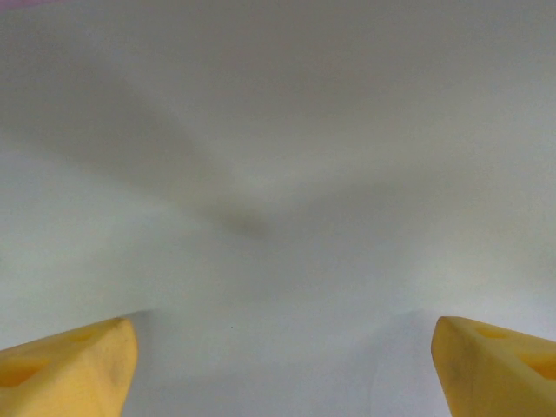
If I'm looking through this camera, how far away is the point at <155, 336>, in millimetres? 108
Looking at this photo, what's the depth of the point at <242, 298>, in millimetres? 104
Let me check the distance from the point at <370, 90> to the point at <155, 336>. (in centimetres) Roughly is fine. 10
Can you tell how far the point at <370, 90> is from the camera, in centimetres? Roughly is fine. 8
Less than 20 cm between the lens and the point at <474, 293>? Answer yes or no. yes
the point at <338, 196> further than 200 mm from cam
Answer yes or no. no
